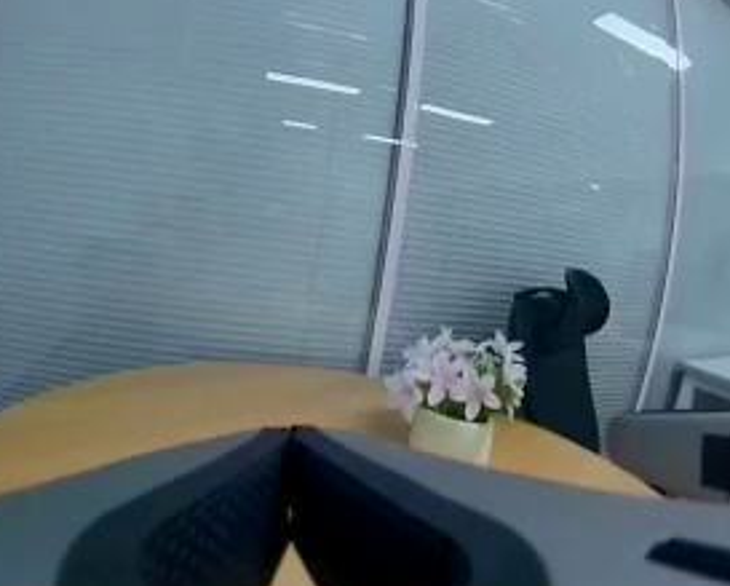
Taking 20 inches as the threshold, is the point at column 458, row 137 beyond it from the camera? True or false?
True.
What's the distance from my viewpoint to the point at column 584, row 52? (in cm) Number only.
103.4
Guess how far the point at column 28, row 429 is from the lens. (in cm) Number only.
40.5
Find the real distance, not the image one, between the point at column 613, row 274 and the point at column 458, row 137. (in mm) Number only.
694
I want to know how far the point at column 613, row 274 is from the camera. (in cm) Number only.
122.0
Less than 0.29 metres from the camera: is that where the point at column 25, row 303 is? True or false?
False.
